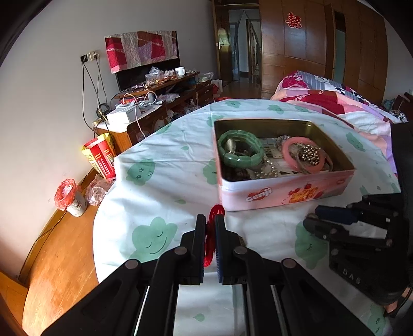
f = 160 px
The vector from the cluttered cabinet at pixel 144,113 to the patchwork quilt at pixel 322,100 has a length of 1120 millimeters.
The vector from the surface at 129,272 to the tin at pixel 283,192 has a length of 165 millimeters.
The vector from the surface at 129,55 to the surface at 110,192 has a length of 1364 millimeters.
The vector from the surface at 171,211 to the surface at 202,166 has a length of 94 millimeters.
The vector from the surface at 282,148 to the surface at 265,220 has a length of 138 millimeters.
